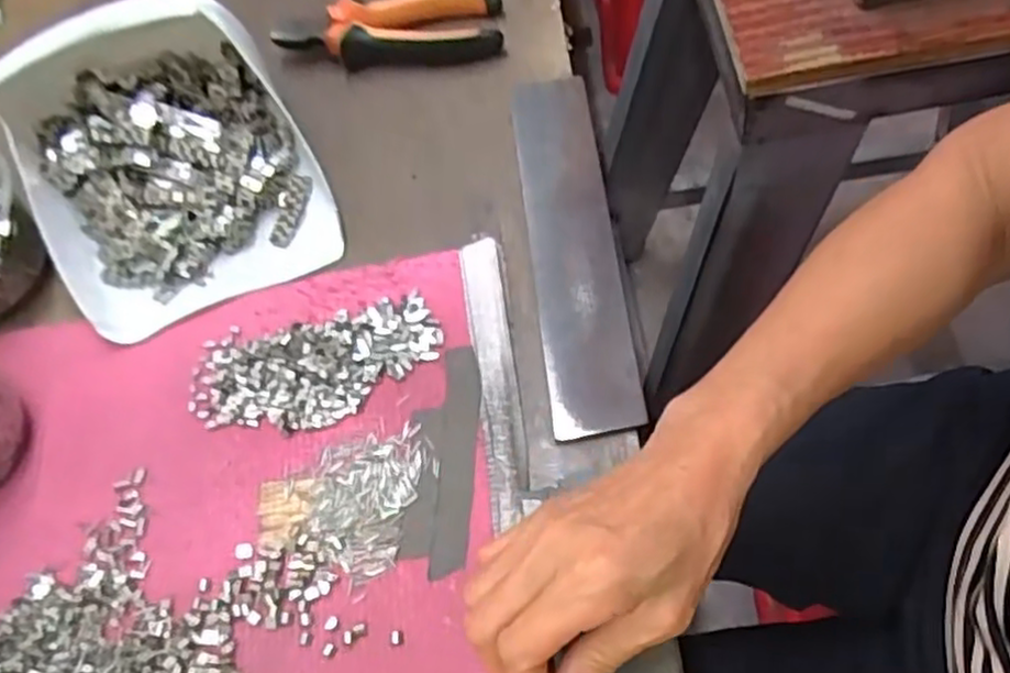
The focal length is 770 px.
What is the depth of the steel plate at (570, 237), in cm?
45.2
